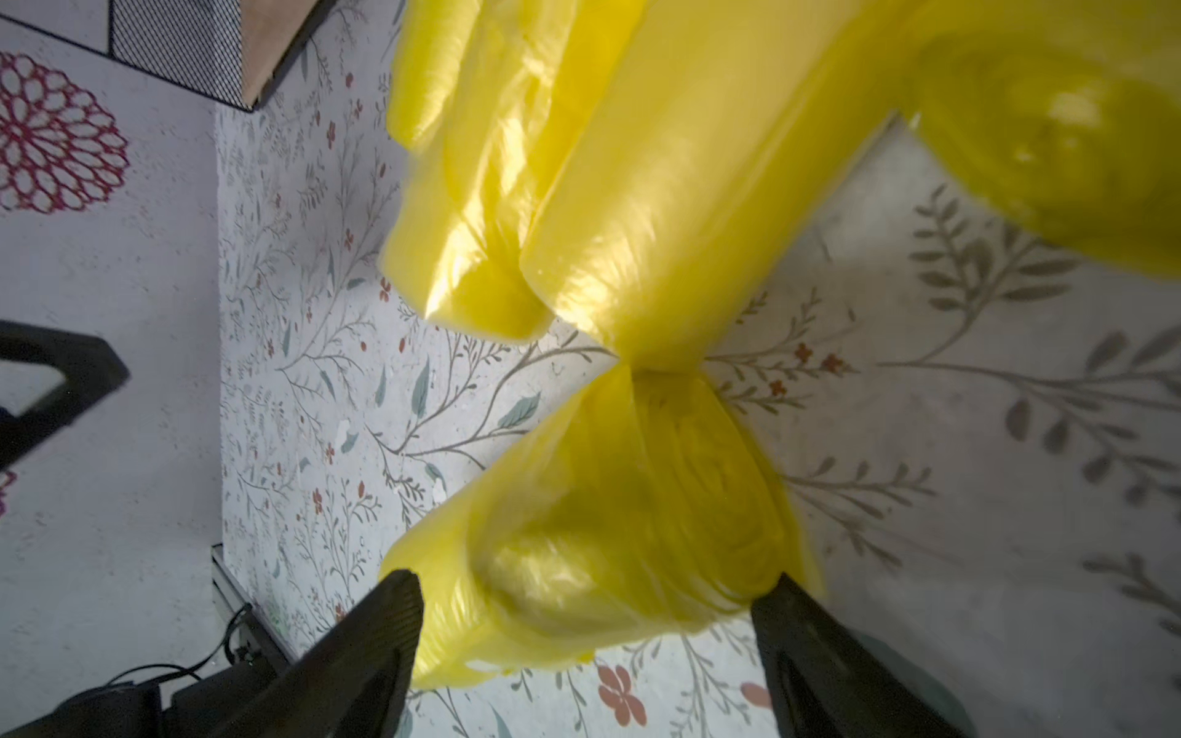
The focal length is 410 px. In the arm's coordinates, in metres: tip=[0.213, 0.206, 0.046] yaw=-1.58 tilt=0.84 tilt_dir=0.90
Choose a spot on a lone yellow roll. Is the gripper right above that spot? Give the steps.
Lone yellow roll: at (607, 529)
Spot straight below the gripper: (588, 596)
Error right in the picture ≈ 0.007 m
Error up in the picture ≈ 0.016 m
Picture right, in the arm's axes = (cos(yaw), sin(yaw)) = (cos(-1.58), sin(-1.58)) = (-0.009, -1.000)
Picture up, in the arm's axes = (-sin(yaw), cos(yaw)) = (1.000, -0.009)
Move = error right × picture right + error up × picture up = 0.007 × (-0.009, -1.000) + 0.016 × (1.000, -0.009) = (0.016, -0.007) m
Goal = tip + move = (0.213, 0.206) + (0.016, -0.007) = (0.229, 0.199) m
Length of the move = √(0.016² + (-0.007)²) = 0.017 m
Lined up (within 0.02 m)? 0.017 < 0.02, so yes
